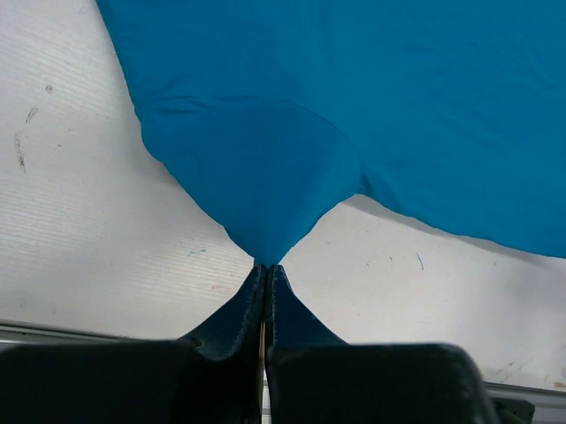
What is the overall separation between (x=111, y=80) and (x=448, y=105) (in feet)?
1.033

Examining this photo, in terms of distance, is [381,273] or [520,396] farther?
[520,396]

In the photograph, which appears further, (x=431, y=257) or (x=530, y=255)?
(x=530, y=255)

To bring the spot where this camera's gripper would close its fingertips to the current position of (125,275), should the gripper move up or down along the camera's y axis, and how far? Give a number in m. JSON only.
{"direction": "down", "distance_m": 0.025}

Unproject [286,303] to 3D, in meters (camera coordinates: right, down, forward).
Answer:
(-0.001, 0.026, 0.101)

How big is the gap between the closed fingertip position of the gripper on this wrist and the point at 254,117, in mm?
163

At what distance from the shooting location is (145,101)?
0.262 m

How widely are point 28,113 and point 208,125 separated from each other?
0.124m

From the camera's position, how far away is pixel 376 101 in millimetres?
325

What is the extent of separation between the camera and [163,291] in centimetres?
29.2

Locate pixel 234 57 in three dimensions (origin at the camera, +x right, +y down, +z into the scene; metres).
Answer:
(-0.043, -0.126, 0.274)

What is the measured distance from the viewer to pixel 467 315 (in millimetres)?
450

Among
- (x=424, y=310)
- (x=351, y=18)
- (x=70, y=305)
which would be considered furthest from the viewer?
(x=424, y=310)

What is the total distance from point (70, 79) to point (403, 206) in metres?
0.317

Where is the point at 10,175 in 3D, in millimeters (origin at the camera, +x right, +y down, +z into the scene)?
(-197, -28, 241)

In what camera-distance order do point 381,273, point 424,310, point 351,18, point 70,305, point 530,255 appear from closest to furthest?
point 70,305, point 351,18, point 381,273, point 424,310, point 530,255

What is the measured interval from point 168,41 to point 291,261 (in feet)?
0.705

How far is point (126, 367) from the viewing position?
32 millimetres

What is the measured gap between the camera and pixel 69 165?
0.834 feet

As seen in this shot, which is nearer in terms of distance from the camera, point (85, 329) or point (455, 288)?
point (85, 329)

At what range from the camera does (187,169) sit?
0.264 metres

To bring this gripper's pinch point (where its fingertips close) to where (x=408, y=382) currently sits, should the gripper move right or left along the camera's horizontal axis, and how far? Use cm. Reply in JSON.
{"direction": "right", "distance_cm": 1.9}

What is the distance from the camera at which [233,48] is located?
272 mm

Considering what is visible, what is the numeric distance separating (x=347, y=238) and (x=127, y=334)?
22.2 centimetres

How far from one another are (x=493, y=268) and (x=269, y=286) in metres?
0.446

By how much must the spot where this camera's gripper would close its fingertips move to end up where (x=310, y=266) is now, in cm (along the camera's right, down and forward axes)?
(3.0, 2.7, 19.8)

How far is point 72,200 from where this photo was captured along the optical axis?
25.7 centimetres
